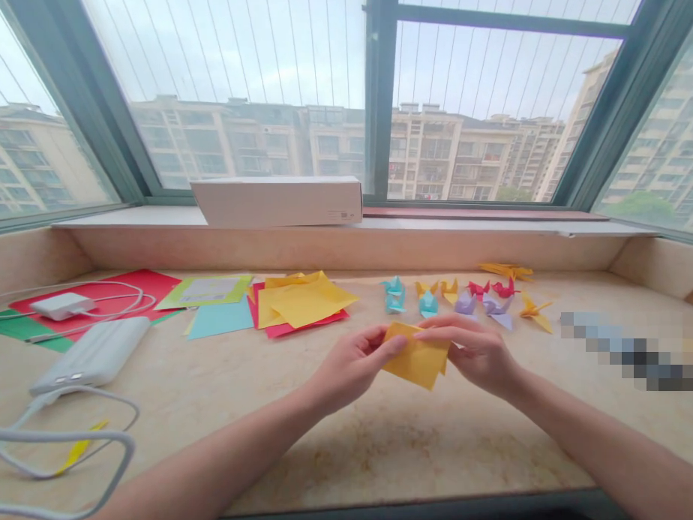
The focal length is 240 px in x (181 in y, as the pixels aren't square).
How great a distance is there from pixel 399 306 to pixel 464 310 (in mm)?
129

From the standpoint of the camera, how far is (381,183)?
0.773m

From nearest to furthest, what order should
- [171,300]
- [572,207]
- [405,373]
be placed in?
[405,373] < [171,300] < [572,207]

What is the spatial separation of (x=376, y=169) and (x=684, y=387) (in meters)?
0.888

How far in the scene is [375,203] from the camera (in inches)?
32.38

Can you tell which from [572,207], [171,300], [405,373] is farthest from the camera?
[572,207]

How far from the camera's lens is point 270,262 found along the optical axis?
69.1 centimetres

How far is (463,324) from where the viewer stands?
0.250 m

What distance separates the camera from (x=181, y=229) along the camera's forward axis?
0.643 meters

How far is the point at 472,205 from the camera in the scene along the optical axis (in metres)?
0.794

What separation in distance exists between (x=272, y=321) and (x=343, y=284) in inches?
8.15

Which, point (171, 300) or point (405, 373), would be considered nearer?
point (405, 373)

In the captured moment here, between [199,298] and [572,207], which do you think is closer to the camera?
[199,298]

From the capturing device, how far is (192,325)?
47.7 centimetres

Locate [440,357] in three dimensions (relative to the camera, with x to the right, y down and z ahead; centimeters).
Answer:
(10.4, 14.1, 24.6)

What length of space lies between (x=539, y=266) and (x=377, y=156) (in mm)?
672

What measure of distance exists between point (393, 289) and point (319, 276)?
0.182 meters

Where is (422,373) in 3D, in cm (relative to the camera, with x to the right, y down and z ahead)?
(8.3, 16.2, 24.7)

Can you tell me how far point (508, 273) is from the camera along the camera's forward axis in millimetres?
594

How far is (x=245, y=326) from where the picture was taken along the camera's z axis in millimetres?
462

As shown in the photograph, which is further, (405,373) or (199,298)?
(199,298)

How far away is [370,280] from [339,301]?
0.144 meters

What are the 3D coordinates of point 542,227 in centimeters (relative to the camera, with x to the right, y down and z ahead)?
(56.4, -12.4, 59.5)
